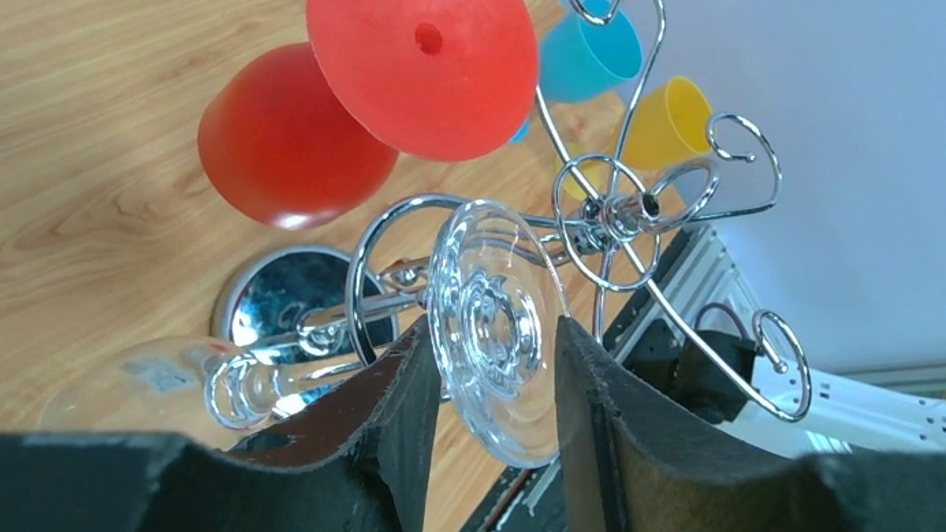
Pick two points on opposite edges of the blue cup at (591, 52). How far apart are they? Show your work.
Actual size: about 7.1 cm
Opposite edges: (591, 25), (591, 97)
Size in the image = 97 - 25 = 72 px
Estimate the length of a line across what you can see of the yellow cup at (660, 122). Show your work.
Actual size: about 8.0 cm
Opposite edges: (632, 121), (706, 124)
Size in the image = sqrt((706 - 632)^2 + (124 - 121)^2) = 74 px
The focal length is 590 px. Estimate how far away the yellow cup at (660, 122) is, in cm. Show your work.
Distance from the camera = focal length * actual size / size in the image = 590 * 8.0 / 74 = 63.8 cm
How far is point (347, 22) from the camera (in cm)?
15.8
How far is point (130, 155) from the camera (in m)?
0.42
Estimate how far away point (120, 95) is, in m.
0.43
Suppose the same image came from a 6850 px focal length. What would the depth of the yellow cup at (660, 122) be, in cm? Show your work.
Distance from the camera = focal length * actual size / size in the image = 6850 * 8.0 / 74 = 740.5 cm
